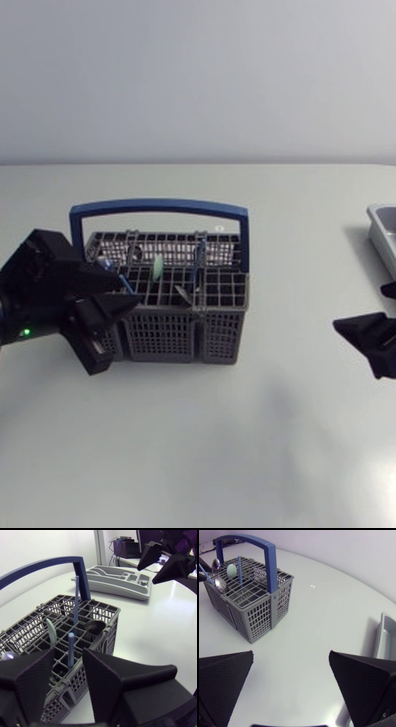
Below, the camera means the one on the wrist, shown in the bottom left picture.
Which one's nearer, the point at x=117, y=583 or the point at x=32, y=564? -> The point at x=32, y=564 is closest.
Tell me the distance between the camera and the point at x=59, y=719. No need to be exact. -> The depth is 0.16 metres.
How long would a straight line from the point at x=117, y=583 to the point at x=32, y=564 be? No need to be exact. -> Around 0.48 metres, point to point.
